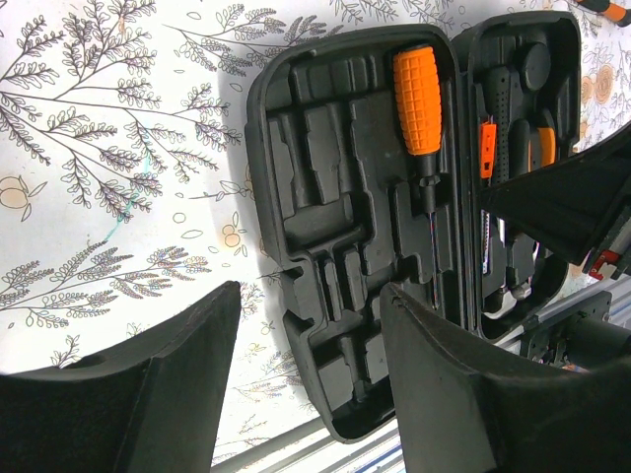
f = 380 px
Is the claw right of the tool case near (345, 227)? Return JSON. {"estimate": false}
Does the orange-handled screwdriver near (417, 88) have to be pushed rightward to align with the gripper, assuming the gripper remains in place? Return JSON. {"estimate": false}
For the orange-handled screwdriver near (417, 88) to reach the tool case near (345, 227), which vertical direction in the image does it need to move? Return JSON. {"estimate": "down"}
